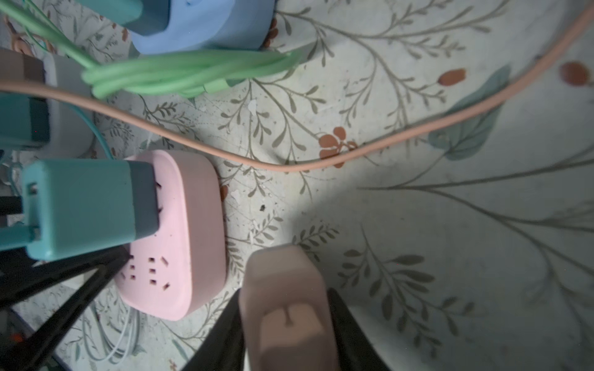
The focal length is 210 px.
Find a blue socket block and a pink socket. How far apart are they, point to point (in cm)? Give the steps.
Blue socket block: pixel (208, 29), depth ≈ 10.1 cm
Pink socket: pixel (190, 232), depth ≈ 11.6 cm
Gap in the image plane ≈ 9.7 cm
Depth gap = 11.6 - 10.1 = 1.5 cm
Total distance = sqrt(gap in the image plane^2 + depth gap^2) = sqrt(9.7^2 + 1.5^2) = 9.8 cm
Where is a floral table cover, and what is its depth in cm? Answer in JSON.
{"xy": [450, 257], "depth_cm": 8.1}
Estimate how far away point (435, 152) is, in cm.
8.2
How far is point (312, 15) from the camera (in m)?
0.106
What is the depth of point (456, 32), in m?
0.078
